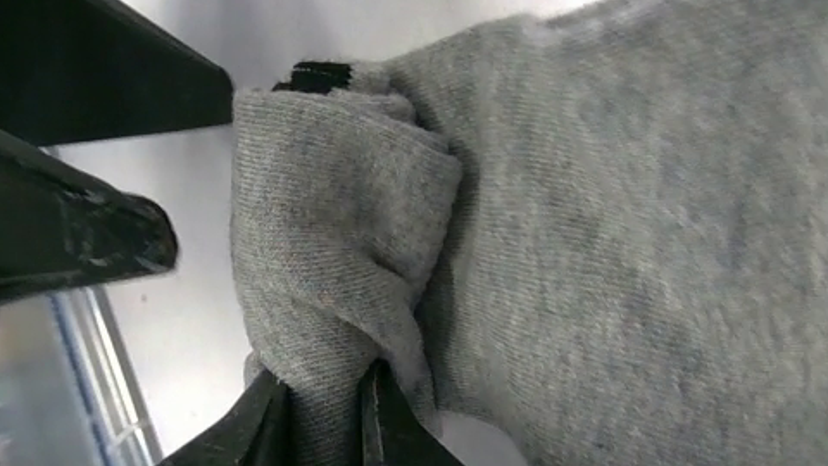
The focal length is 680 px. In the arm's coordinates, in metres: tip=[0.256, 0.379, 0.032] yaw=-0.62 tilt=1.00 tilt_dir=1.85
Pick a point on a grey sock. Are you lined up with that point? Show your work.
Grey sock: at (658, 297)
Spot straight below the gripper: (368, 361)
Error right in the image ≈ 0.063 m
Error up in the image ≈ 0.033 m
Image right, in the arm's axes = (cos(yaw), sin(yaw)) = (cos(-0.62), sin(-0.62)) = (0.814, -0.581)
Image up, in the arm's axes = (-sin(yaw), cos(yaw)) = (0.581, 0.814)
Move = error right * image right + error up * image up = 0.063 * (0.814, -0.581) + 0.033 * (0.581, 0.814) = (0.070, -0.010) m
Goal = tip + move = (0.256, 0.379) + (0.070, -0.010) = (0.326, 0.369) m
Length of the move = sqrt(0.070^2 + (-0.010)^2) = 0.071 m
Lined up (within 0.02 m)? 0.071 >= 0.02, so no
